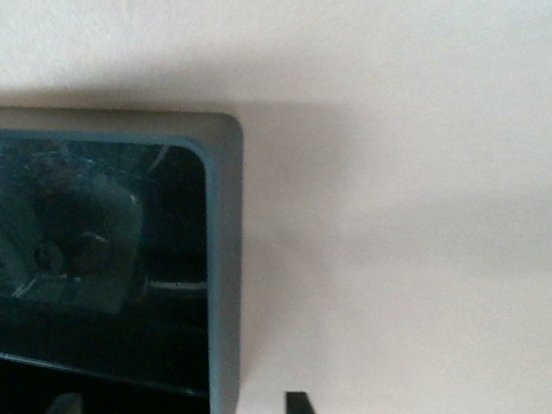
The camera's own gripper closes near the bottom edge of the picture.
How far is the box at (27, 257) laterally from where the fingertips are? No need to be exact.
left 12 cm

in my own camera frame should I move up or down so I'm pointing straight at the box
up

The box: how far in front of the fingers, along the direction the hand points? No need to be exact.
18 cm

